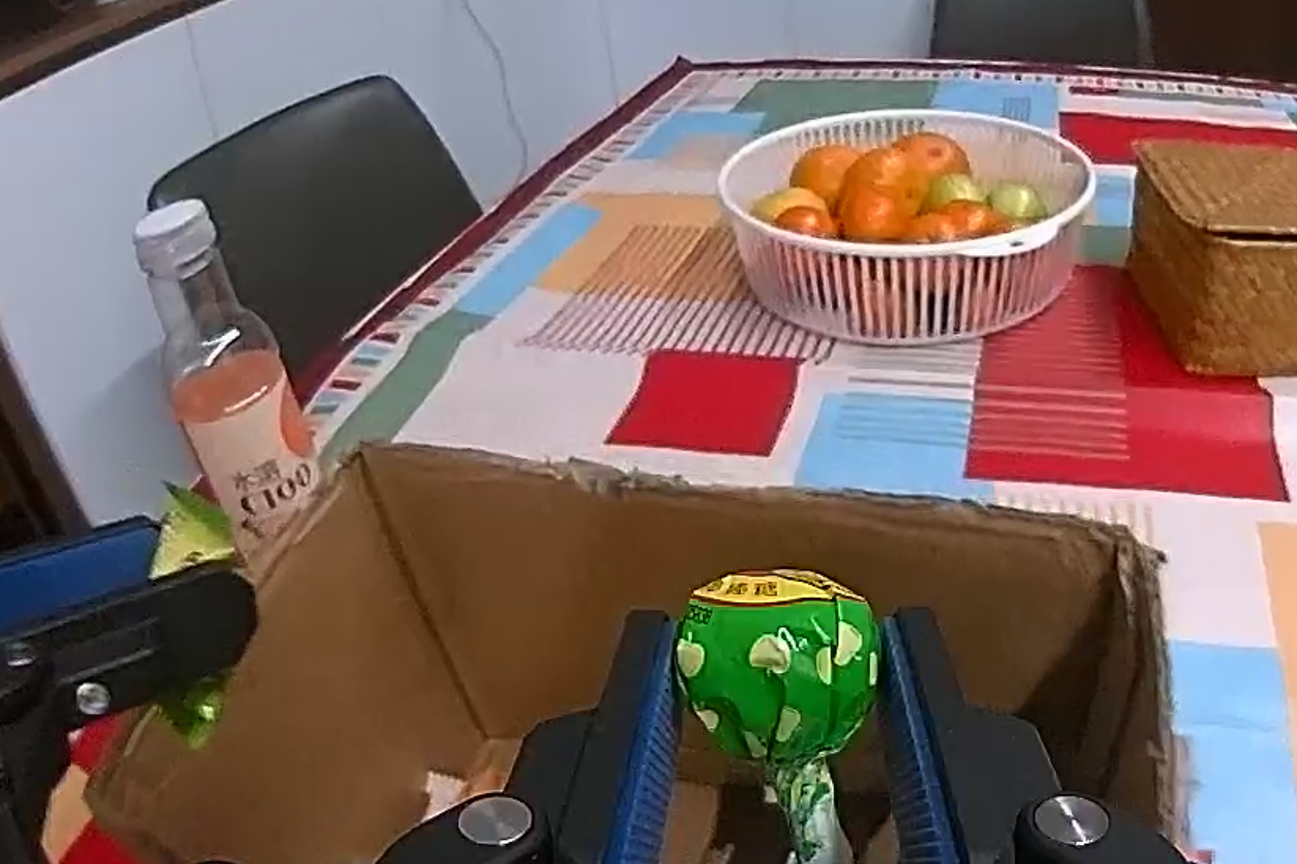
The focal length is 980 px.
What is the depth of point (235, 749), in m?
0.221
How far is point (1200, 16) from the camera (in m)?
2.176
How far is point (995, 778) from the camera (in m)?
0.084
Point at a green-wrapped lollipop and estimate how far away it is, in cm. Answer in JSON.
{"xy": [777, 651], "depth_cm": 10.7}
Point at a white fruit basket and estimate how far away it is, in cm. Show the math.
Location: (987, 281)
Edge pixels: (732, 227), (1083, 227)
Size in pixels = 1083 - 732 = 351 px
Physical size ≈ 21.5 cm
Depth = focal length · physical size / size in pixels = 980 · 21.5 / 351 = 60.0 cm
